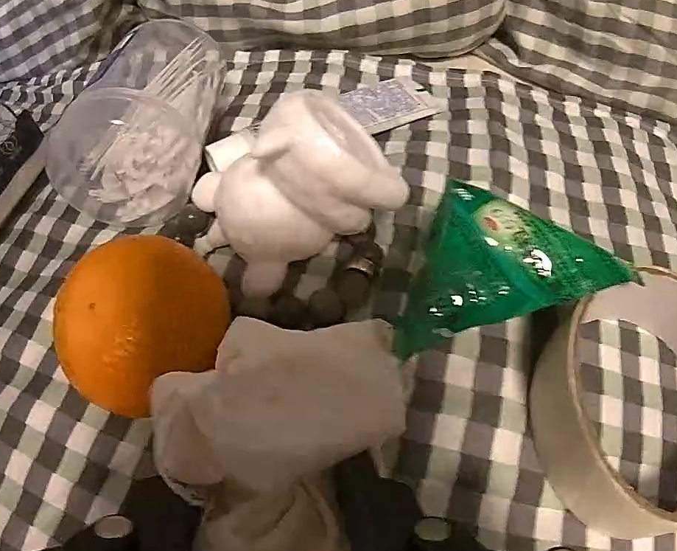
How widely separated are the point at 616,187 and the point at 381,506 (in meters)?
0.180

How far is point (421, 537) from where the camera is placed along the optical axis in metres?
0.071

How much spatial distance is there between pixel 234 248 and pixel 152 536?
0.107 meters

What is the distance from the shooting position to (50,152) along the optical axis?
0.153m

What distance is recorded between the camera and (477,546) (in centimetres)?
6.8

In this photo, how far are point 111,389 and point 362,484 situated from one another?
7.1 centimetres

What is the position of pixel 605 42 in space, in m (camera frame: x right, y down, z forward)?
(0.152, -0.132, 0.198)

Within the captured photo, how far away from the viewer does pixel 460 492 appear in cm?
11.5

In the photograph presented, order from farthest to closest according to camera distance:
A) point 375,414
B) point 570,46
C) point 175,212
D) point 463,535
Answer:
point 570,46
point 175,212
point 375,414
point 463,535

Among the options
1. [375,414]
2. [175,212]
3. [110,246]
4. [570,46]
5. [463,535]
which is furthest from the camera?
[570,46]

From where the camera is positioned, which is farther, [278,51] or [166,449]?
[278,51]

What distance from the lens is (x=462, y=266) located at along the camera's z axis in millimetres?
118

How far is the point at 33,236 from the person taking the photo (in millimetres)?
179

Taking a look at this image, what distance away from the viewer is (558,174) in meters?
0.186

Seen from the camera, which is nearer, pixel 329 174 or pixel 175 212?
pixel 329 174

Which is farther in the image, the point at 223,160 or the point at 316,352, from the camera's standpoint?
the point at 223,160

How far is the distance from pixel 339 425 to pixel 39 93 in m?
0.318

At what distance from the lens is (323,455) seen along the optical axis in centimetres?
8.7

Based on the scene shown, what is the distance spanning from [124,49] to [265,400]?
163 millimetres

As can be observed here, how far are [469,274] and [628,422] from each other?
0.262 ft

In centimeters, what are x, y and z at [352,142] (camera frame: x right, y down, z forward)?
(0.5, -4.1, 13.9)

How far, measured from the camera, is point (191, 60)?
0.185 m

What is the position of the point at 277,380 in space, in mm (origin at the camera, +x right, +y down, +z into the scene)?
(-12, 22, 92)
